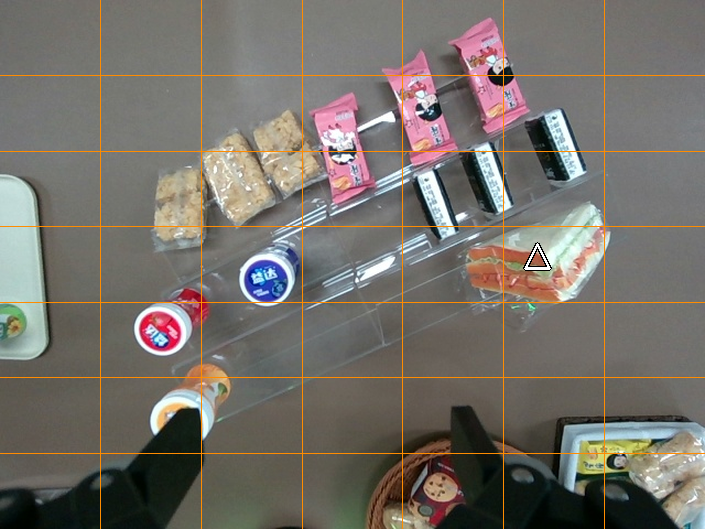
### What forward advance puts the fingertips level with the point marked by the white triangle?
around 20.6 cm

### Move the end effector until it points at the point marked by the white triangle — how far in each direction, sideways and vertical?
right 15.9 cm, up 3.5 cm

